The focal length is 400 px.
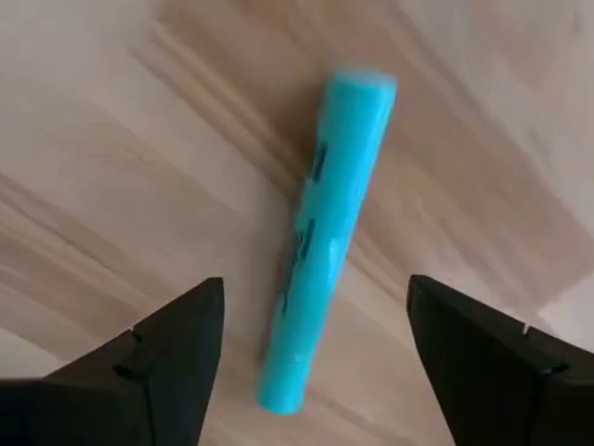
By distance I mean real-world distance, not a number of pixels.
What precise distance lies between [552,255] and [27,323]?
197 mm

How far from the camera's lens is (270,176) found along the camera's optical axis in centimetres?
13.0

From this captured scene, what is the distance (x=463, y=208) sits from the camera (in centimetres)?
14.4

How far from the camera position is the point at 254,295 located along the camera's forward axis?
0.482 ft

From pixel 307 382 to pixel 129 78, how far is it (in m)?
0.13

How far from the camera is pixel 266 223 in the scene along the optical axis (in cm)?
13.6

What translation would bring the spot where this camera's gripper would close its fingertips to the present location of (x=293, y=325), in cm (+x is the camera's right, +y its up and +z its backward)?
(-0.8, -1.7, -3.1)

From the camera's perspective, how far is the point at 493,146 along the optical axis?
0.445ft

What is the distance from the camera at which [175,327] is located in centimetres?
7.4

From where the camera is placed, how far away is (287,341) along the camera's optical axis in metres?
0.14

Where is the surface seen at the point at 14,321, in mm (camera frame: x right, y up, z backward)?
(-101, -35, -139)

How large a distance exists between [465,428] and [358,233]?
0.07 m

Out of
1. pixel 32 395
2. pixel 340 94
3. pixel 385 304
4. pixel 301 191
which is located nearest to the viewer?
pixel 32 395

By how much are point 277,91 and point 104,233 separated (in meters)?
0.07

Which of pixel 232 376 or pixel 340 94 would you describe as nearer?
pixel 340 94

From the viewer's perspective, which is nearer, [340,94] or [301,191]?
[340,94]

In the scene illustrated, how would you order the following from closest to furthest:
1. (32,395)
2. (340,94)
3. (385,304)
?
1. (32,395)
2. (340,94)
3. (385,304)

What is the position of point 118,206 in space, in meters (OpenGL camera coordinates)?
(-0.058, 0.005, -0.127)

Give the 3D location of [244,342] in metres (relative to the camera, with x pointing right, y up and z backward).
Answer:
(-0.020, -0.046, -0.155)

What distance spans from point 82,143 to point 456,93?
0.378ft

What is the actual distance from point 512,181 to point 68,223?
150 mm

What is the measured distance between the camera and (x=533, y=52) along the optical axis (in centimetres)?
12.5

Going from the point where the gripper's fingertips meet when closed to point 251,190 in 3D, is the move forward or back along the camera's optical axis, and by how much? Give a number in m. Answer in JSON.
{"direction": "forward", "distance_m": 0.021}

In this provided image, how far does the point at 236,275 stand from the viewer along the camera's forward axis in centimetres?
14.3

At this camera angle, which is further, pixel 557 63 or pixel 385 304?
pixel 385 304

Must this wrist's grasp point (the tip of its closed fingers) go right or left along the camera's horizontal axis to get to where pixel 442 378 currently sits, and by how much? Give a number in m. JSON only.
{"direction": "right", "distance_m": 0.025}

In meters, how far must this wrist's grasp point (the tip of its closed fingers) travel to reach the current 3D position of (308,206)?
0.03
